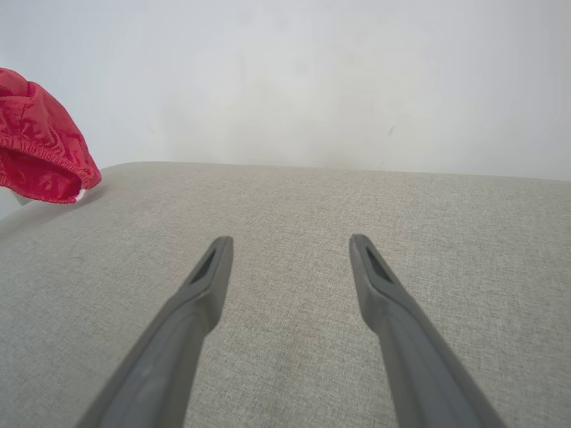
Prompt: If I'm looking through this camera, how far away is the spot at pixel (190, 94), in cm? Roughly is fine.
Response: The camera is separated from the spot at pixel (190, 94) by 64 centimeters.

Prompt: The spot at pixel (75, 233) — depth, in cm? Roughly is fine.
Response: The z-distance from the camera to the spot at pixel (75, 233) is 32 centimeters.

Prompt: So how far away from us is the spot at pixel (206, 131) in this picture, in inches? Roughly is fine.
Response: The estimated depth of the spot at pixel (206, 131) from the camera is 26 inches.

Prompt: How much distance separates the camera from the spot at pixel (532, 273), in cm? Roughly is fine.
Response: The spot at pixel (532, 273) is at a depth of 17 centimeters.

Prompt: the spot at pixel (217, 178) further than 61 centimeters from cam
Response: no

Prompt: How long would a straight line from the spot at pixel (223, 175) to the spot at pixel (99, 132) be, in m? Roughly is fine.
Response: From the spot at pixel (223, 175) to the spot at pixel (99, 132) it is 0.63 meters.

